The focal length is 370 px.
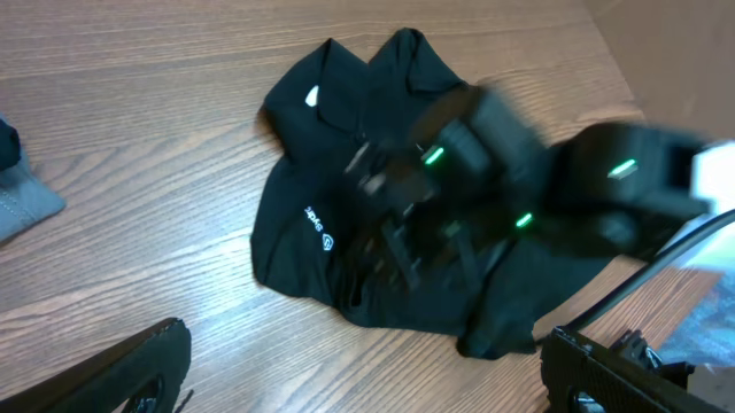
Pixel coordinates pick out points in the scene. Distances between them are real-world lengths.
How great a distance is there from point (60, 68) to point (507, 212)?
0.45 metres

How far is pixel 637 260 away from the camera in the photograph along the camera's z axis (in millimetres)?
232

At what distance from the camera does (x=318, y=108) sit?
0.48m

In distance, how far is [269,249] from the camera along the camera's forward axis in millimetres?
404

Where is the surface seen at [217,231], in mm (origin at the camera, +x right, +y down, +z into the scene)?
(-158, 24, 390)

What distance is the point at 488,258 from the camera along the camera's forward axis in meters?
0.53

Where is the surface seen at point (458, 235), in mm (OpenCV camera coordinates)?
(73, 23, 305)

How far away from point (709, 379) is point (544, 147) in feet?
1.02

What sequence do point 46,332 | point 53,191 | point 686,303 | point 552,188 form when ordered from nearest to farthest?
point 552,188
point 46,332
point 53,191
point 686,303

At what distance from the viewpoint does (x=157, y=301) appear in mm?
349

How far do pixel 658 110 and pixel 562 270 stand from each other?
1.747ft

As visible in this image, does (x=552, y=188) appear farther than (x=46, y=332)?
No

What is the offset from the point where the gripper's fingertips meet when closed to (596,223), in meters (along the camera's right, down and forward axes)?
(0.137, -0.025, 0.126)

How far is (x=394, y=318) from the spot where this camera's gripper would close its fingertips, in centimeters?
35.8

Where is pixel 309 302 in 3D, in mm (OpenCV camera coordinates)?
(-65, 104, 409)

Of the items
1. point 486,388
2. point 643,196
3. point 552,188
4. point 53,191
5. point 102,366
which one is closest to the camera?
point 102,366

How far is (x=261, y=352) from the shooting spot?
14.73 inches

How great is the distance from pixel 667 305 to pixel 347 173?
0.66m

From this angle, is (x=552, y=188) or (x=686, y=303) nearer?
(x=552, y=188)

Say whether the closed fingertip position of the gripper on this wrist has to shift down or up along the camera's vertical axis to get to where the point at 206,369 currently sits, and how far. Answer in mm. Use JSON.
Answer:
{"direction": "down", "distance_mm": 120}

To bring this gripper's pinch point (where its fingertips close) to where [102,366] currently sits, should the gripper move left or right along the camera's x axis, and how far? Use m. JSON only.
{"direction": "left", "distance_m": 0.047}

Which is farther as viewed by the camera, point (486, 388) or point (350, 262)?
point (486, 388)

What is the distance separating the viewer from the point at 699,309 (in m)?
0.77

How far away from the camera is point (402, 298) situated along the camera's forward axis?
44.4 centimetres

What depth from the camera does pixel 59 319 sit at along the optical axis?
12.38 inches

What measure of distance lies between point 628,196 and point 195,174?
38.1cm

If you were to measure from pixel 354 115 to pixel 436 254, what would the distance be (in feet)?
0.84
